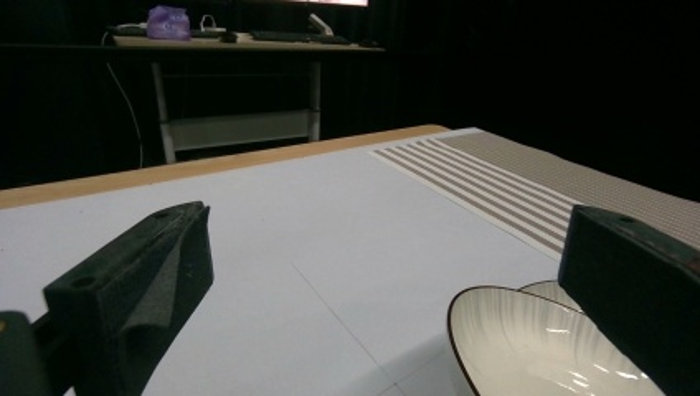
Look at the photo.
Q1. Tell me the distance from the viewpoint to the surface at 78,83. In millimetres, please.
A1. 1382 millimetres.

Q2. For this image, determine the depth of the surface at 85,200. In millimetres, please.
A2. 382 millimetres.

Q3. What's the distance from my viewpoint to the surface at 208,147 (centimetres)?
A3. 172.9 centimetres.

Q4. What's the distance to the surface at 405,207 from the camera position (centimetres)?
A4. 41.8 centimetres.

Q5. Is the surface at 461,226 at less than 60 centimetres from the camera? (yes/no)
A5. Yes.

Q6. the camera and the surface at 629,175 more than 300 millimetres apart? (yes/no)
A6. Yes.

